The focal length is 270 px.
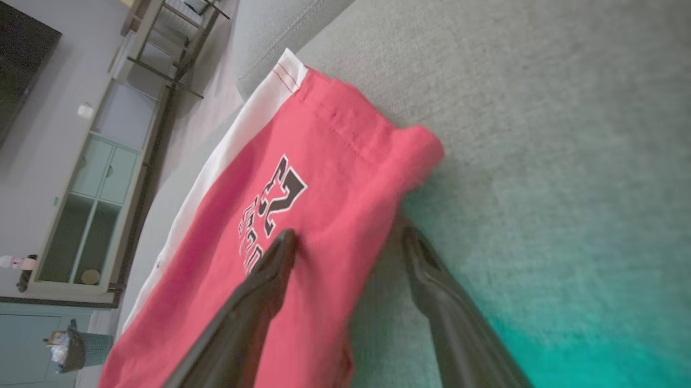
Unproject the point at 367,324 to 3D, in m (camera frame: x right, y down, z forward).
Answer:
(0.008, 0.041, 0.101)

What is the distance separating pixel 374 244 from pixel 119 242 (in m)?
2.230

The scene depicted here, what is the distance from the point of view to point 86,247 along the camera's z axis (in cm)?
163.4

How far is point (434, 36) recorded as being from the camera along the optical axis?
0.395ft

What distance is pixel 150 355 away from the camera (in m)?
0.182

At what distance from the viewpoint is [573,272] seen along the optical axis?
6.7 centimetres

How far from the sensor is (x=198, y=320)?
16.3cm

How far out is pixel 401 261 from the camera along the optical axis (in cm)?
9.9

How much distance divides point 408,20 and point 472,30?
0.044 metres

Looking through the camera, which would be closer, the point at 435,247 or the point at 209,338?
the point at 209,338

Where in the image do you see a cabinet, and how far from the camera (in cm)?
(92, 205), 169.7 cm

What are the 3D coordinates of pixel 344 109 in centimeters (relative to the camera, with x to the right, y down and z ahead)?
(0.0, -4.6, 11.3)

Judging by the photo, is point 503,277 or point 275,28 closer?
point 503,277

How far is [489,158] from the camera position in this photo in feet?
0.288

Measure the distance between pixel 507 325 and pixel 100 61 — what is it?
317.7cm

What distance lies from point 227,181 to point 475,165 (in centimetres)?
14.1

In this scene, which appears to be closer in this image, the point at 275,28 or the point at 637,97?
the point at 637,97

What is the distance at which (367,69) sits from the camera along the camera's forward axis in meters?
0.146
